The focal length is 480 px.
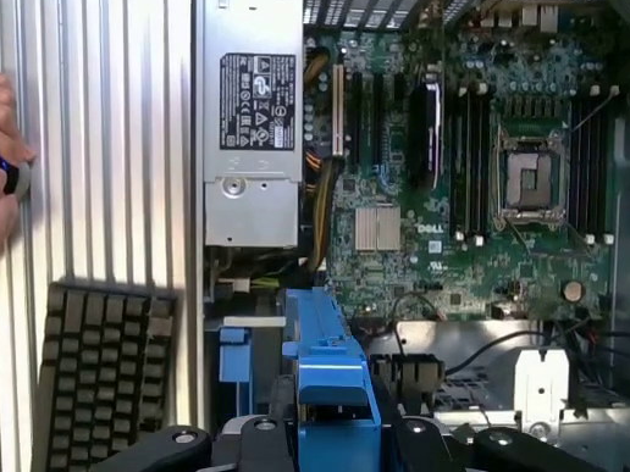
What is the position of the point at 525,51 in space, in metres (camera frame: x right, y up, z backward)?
(0.211, 0.186, -0.493)

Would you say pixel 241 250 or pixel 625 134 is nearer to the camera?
pixel 241 250

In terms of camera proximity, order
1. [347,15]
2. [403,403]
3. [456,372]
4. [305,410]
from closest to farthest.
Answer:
[305,410] → [403,403] → [347,15] → [456,372]

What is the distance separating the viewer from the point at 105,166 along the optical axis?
0.479 meters

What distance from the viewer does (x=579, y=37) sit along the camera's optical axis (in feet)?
1.642

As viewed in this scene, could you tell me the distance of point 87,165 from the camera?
477 mm

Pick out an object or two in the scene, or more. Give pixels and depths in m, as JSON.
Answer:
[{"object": "keyboard", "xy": [104, 384], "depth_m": 0.455}]

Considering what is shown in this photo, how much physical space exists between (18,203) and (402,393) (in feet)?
1.351

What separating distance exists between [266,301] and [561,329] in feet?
1.075

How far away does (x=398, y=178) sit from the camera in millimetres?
486

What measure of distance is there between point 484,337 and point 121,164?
41.7cm

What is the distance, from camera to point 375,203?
19.06 inches

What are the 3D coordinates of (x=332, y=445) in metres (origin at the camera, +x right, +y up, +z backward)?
(0.004, -0.049, -0.111)

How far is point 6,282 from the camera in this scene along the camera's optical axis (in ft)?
1.544

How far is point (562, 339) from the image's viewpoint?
517 mm

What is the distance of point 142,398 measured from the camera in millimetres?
458

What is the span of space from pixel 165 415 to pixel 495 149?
42.7 cm

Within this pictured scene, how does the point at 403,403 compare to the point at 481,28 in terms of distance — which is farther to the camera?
the point at 481,28
